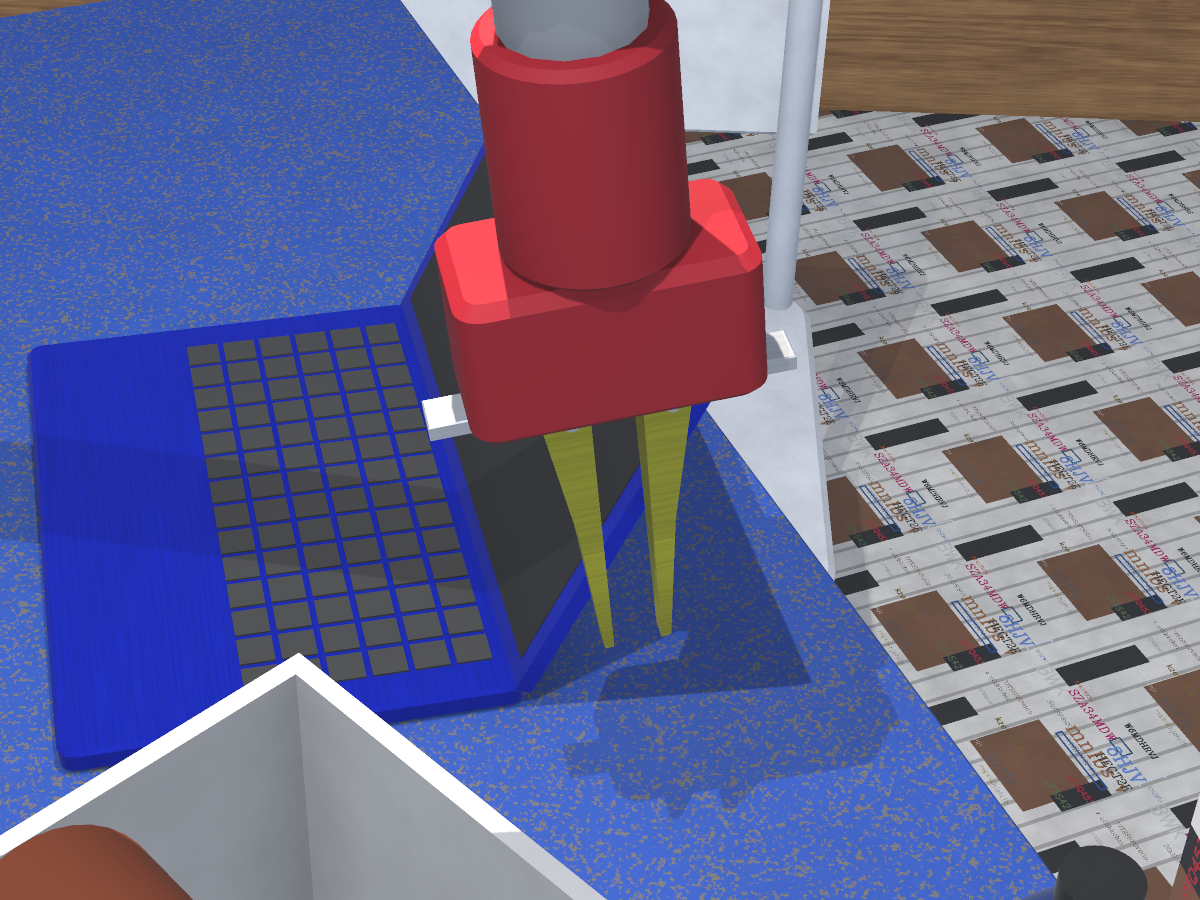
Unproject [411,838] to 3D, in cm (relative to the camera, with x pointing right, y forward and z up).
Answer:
(-6.4, 76.2, -13.3)

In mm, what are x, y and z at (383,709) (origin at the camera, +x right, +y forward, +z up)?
(-95, 980, -114)

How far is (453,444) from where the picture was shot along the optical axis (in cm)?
111.3

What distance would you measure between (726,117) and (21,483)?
93.4 centimetres

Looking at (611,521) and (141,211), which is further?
(141,211)

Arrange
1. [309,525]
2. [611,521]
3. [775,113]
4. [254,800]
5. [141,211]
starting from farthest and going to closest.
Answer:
[775,113], [141,211], [309,525], [611,521], [254,800]

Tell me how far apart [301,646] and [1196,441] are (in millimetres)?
1824

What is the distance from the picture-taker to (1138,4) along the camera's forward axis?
3.087 m

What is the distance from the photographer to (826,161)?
121.60 inches

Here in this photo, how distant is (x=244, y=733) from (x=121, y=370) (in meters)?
0.440

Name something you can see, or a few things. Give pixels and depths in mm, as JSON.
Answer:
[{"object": "laptop", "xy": [297, 520], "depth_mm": 1075}]

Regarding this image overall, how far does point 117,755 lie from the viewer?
95.9 cm

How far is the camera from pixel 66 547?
1.055 m

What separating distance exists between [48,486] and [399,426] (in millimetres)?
175

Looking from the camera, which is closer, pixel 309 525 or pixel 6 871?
pixel 6 871

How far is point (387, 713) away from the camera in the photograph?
38.66 inches

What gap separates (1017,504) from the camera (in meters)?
2.524

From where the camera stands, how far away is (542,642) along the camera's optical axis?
3.213 feet
